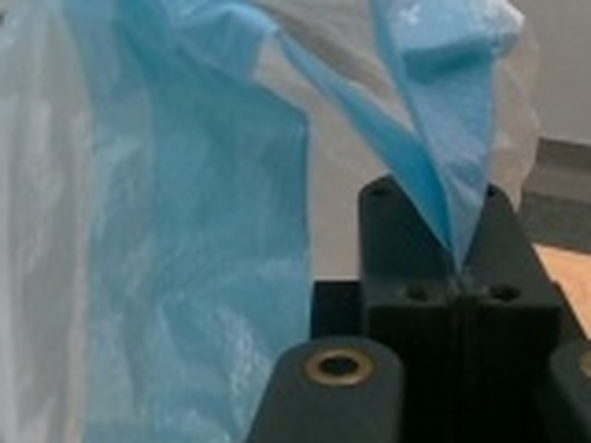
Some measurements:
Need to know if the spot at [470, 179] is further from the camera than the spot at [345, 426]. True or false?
true
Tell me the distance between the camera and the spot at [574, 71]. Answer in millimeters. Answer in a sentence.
The spot at [574, 71] sits 1776 mm from the camera.
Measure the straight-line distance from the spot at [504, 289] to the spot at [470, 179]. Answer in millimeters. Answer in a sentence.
The segment joining the spot at [504, 289] and the spot at [470, 179] has a length of 17 mm.
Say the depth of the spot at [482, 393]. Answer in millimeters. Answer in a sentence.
The spot at [482, 393] sits 80 mm from the camera.
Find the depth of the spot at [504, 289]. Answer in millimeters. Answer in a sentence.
The depth of the spot at [504, 289] is 82 mm.
